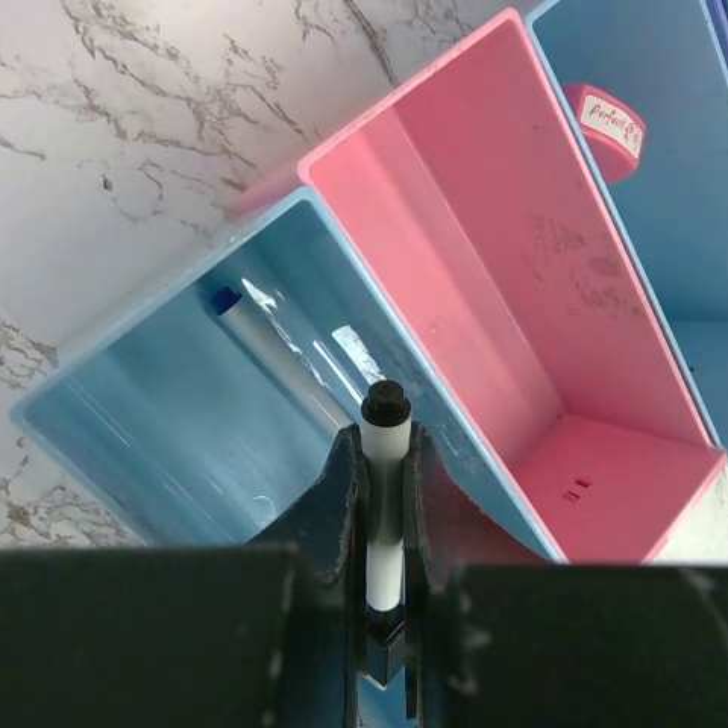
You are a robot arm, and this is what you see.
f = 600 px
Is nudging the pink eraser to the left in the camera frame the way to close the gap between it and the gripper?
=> yes
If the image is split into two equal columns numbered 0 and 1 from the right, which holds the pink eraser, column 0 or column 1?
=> column 0
